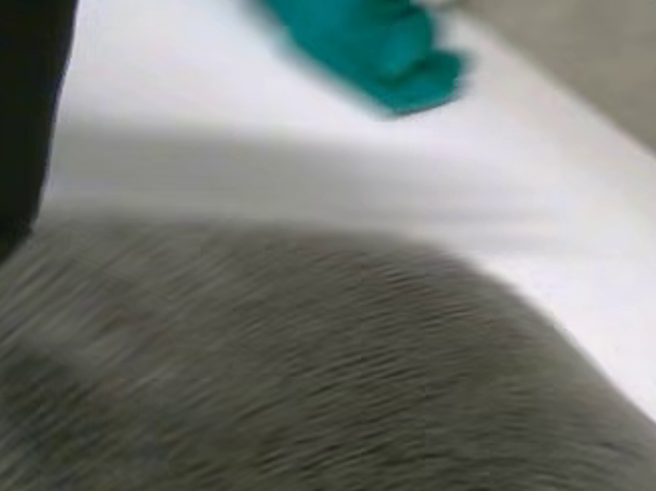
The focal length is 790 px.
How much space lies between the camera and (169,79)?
0.413 meters

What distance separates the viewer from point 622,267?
449 millimetres

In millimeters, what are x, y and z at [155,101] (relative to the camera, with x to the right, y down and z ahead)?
(-82, -70, 392)

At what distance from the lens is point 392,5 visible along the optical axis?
1.896ft

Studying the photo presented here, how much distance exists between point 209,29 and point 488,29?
0.448 meters

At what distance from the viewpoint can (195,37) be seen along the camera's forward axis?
468 mm

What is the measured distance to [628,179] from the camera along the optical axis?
59.6 centimetres

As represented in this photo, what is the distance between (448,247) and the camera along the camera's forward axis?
0.381 meters

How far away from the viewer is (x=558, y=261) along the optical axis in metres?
0.418

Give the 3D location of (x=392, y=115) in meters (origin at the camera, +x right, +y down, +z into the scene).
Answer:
(0.041, -0.082, 0.494)

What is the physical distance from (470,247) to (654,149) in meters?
0.434

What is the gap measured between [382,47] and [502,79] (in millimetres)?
182

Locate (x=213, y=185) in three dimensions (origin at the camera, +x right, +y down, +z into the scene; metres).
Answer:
(-0.050, -0.027, 0.357)

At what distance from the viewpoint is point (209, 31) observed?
48.1 centimetres

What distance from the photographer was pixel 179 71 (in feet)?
1.393
